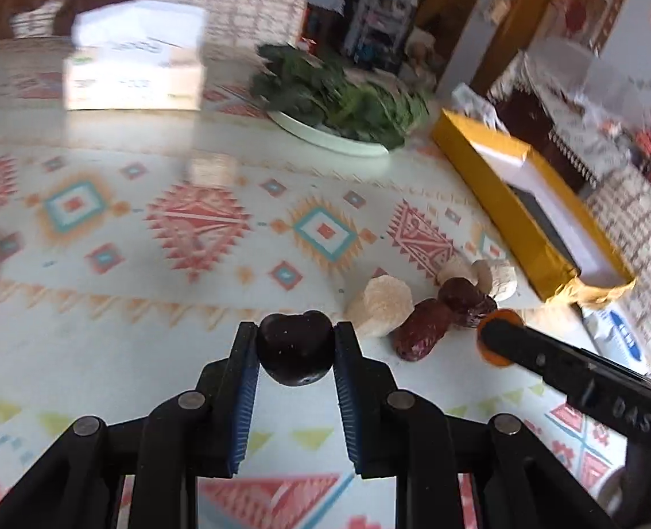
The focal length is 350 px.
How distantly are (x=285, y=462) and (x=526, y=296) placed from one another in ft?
0.88

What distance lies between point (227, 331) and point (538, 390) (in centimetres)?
23.5

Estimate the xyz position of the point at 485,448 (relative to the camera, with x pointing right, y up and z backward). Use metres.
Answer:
(0.038, -0.043, -0.069)

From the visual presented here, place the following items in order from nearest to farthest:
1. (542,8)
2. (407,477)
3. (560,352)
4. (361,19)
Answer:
(407,477) < (560,352) < (542,8) < (361,19)

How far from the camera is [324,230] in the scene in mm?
265

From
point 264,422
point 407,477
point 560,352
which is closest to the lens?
point 407,477

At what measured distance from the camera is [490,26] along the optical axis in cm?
213.6

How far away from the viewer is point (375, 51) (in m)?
3.33

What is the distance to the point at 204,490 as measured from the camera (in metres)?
0.13

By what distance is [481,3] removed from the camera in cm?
218.0

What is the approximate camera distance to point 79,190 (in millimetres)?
206

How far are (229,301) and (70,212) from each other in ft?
0.42

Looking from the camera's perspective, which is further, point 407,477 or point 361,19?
point 361,19

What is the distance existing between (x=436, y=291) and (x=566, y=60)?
1.73 metres

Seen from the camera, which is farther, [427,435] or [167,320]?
[167,320]

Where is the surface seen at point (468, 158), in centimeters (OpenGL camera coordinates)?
(18.3, 13.0, -40.7)

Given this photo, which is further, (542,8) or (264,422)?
(542,8)

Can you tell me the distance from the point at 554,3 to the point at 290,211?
311.7 centimetres

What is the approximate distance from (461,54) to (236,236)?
320.2 cm

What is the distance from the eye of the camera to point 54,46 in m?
0.35

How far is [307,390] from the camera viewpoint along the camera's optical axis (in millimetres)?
177

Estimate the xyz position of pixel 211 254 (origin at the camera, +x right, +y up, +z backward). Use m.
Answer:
(-0.071, 0.006, -0.214)

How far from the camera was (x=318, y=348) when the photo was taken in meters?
0.12
